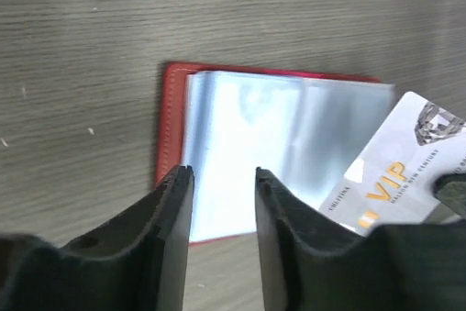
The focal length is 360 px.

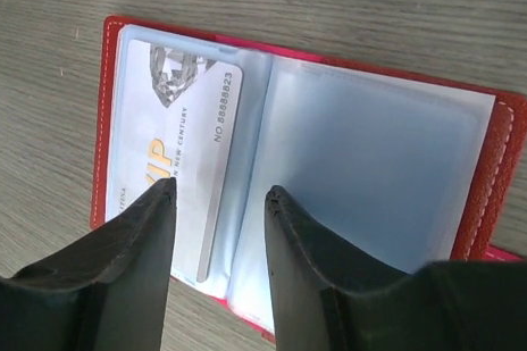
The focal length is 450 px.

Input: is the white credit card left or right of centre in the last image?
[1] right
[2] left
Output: [2] left
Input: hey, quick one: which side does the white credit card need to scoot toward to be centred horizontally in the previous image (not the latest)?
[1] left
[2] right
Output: [1] left
